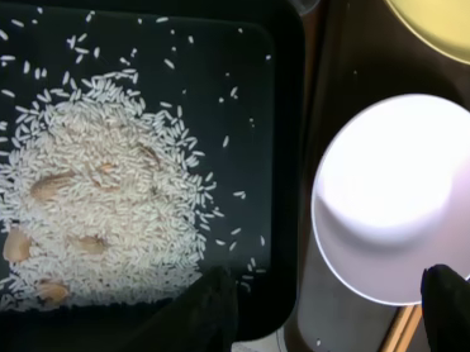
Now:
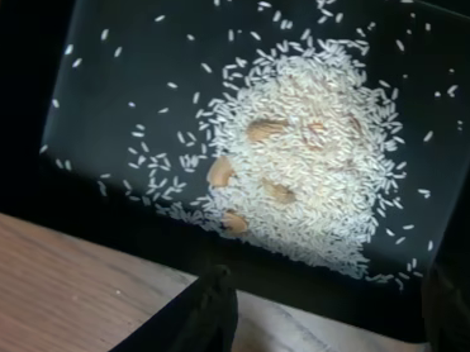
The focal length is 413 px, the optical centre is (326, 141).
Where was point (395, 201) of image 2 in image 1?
[215, 212]
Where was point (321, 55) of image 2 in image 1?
[90, 94]
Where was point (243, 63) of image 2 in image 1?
[4, 125]
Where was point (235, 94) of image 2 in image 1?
[5, 160]
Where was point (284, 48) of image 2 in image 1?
[46, 98]
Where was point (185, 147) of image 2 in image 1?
out of view
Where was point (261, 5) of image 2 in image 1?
[4, 60]
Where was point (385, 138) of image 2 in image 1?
[184, 156]
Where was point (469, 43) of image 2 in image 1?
[235, 45]
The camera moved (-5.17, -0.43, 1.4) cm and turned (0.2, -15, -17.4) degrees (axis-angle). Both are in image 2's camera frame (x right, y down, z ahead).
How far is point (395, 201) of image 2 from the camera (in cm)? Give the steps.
Same point in image 1: (215, 212)
Lens distortion: small
With the camera's turn undone = (215, 212) rotated by (-0.2, 15, 17.4) degrees = (309, 192)
Disparity in x = 309 - 395 = -86 px
Pixels from centre = 309 - 326 = -17 px
Depth = (focal length * move right - pixels from centre * move ahead) / disparity = (413 * (-5.17) - (-17) * 1.4) / (-86) = (-2135.21 - (-23.8)) / (-86) = -2111.41 / (-86) = 24.6 cm
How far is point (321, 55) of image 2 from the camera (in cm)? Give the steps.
Same point in image 1: (90, 94)
Lens distortion: small
With the camera's turn undone = (90, 94) rotated by (-0.2, 15, 17.4) degrees = (237, 54)
Disparity in x = 237 - 321 = -84 px
Pixels from centre = 237 - 326 = -89 px
Depth = (focal length * move right - pixels from centre * move ahead) / disparity = (413 * (-5.17) - (-89) * 1.4) / (-84) = (-2135.21 - (-124.6)) / (-84) = -2010.61 / (-84) = 23.9 cm
